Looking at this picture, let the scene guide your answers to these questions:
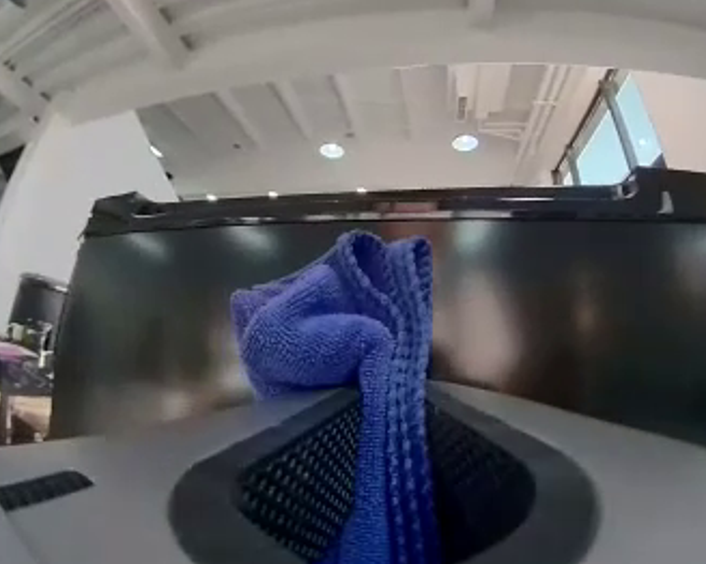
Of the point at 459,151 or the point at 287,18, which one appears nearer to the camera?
the point at 287,18

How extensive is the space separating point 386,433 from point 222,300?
0.098 meters

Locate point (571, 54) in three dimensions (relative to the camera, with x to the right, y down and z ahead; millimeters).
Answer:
(1175, -1198, 1248)

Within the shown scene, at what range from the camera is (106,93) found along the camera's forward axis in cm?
196.9

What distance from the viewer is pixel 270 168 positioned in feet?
20.592

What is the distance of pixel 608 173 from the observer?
380.4cm

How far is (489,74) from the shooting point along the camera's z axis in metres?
4.127

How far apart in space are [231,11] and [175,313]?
2188mm

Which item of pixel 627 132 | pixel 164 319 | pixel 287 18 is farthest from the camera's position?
pixel 627 132

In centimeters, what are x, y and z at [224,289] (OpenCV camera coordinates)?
(-6.0, 0.5, 15.2)

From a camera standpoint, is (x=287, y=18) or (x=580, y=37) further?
(x=287, y=18)

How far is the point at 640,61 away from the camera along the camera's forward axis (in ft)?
3.767

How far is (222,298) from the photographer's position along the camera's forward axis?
0.152 metres

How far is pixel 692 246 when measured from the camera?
11.0 cm

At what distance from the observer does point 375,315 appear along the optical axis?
10.6 cm

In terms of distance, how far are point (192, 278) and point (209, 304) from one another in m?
0.019

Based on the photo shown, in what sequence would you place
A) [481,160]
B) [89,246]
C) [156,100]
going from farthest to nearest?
1. [481,160]
2. [156,100]
3. [89,246]

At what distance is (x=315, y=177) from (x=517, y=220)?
20.987 ft

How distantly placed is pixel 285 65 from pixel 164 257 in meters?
1.952

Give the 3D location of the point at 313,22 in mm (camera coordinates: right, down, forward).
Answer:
(-277, -1510, 1553)

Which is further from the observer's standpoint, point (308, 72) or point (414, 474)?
point (308, 72)

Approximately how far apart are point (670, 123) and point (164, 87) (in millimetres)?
4265

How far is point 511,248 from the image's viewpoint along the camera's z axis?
0.409 feet
